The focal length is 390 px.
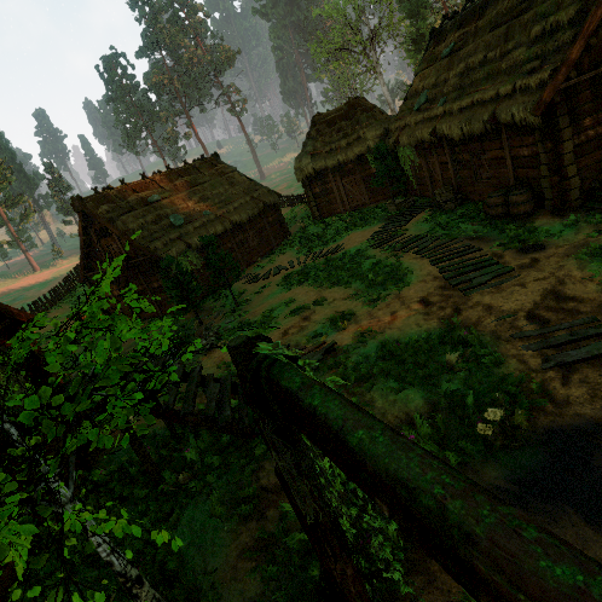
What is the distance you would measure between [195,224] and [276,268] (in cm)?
600

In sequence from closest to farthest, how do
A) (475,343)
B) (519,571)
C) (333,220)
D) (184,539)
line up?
(519,571), (184,539), (475,343), (333,220)

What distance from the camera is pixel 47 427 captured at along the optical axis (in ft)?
9.14

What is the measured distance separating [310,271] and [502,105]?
9557mm

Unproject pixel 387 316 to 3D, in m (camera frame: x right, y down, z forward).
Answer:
(2.34, 0.41, 10.70)

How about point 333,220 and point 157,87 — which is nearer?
point 333,220

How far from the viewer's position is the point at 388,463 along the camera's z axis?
1.49 meters

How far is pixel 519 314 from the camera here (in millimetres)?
8275

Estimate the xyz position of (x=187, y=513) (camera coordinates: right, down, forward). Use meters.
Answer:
(-1.88, 3.50, 6.35)

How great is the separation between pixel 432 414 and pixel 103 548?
463cm

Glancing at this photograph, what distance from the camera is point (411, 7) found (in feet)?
148

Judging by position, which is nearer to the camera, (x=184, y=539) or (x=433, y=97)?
(x=184, y=539)

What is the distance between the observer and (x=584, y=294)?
8.02 metres

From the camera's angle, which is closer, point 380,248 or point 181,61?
point 380,248

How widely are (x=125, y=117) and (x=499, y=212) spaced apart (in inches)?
3003

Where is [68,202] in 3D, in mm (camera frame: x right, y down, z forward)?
(-42663, -18029, 68640)

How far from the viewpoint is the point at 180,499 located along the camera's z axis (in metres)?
6.55

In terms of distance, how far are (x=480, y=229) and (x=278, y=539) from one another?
40.9ft

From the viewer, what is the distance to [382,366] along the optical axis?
8198 millimetres

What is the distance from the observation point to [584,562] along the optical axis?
3.30ft

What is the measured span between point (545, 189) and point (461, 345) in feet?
27.2

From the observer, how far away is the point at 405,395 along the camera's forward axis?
7.15m

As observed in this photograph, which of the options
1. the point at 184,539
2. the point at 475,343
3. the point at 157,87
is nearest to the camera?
the point at 184,539
